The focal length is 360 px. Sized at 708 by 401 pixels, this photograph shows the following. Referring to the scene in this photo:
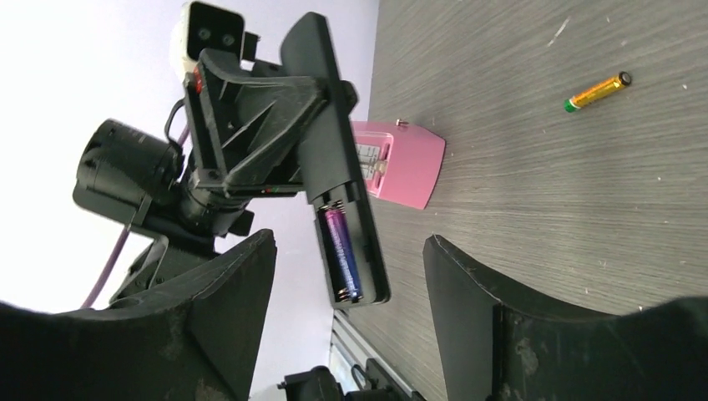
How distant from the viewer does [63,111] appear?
1.976 feet

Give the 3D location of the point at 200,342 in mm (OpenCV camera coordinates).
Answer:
(-34, 31, 78)

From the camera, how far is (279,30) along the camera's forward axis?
0.717 m

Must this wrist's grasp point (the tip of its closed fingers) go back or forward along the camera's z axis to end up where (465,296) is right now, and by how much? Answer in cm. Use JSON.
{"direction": "back", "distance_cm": 5.4}

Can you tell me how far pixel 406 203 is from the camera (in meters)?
0.450

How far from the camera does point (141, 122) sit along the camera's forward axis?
64.1cm

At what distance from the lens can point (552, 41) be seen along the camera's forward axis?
294 millimetres

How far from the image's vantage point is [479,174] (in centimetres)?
36.6

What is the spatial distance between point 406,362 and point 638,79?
0.391 meters

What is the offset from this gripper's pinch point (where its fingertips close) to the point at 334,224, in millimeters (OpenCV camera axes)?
(-7, -6, 22)

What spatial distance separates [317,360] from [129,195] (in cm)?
61.0

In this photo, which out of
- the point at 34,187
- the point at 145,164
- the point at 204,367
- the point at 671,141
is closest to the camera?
the point at 204,367

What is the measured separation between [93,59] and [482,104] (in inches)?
25.42

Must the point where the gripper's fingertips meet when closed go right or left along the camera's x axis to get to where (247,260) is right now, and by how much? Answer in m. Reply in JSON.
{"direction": "left", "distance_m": 0.031}

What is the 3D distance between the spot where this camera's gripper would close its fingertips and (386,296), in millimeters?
30

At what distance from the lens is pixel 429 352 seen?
0.420 metres

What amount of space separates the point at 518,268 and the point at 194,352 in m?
0.289

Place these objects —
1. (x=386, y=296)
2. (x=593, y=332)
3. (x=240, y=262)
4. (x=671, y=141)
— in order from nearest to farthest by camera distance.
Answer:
(x=593, y=332) → (x=240, y=262) → (x=386, y=296) → (x=671, y=141)

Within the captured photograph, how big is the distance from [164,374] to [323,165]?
123 millimetres

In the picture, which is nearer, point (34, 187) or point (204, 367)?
point (204, 367)

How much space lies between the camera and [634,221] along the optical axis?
0.222 metres

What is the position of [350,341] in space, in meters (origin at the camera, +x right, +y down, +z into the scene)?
(-0.011, 0.256, 0.662)

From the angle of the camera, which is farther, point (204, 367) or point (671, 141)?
point (671, 141)

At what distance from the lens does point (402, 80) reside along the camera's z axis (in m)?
0.564

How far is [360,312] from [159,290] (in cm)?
57.5

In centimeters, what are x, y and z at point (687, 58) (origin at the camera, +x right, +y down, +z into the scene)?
(18.9, -8.2, 20.4)

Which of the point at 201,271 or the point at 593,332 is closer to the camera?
the point at 593,332
